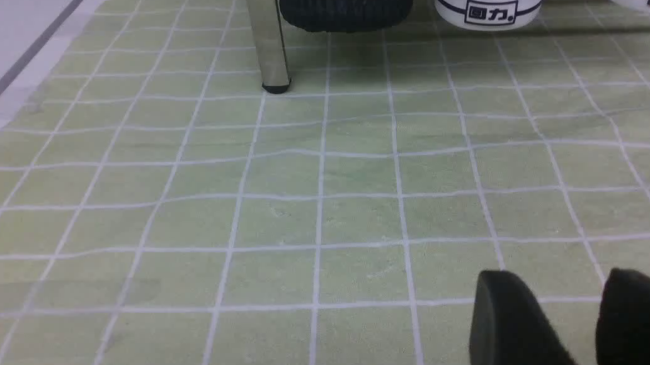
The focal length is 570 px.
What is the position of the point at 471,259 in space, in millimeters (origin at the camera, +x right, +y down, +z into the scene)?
(78, 41, 300)

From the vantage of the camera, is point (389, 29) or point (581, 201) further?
point (389, 29)

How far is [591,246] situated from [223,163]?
228 mm

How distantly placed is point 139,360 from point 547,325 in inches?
8.64

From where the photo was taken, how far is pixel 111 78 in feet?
1.609

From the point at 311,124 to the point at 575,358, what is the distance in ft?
0.766

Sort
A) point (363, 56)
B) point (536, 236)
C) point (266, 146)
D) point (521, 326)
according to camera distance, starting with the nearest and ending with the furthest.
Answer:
point (521, 326), point (536, 236), point (266, 146), point (363, 56)

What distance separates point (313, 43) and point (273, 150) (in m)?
0.164

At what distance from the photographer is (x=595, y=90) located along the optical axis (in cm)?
41.8

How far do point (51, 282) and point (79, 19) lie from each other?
37.8 cm

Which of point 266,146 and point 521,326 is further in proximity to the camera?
point 266,146

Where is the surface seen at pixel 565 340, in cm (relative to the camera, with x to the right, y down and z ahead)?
(11.0, 7.2, 26.0)

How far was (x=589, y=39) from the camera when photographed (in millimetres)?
479

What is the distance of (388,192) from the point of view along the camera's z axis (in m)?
0.345

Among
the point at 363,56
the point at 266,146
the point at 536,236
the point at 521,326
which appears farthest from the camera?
the point at 363,56

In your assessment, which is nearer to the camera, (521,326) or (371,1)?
(521,326)

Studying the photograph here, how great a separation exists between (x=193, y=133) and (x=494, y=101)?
8.74 inches

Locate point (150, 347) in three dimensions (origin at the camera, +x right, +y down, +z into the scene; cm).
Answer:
(-8.2, 7.7, 27.1)

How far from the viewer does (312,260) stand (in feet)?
1.005

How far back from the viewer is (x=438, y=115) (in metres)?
0.407

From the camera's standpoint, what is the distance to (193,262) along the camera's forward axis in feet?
1.022

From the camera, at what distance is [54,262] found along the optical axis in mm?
320

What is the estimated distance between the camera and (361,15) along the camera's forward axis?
346 mm
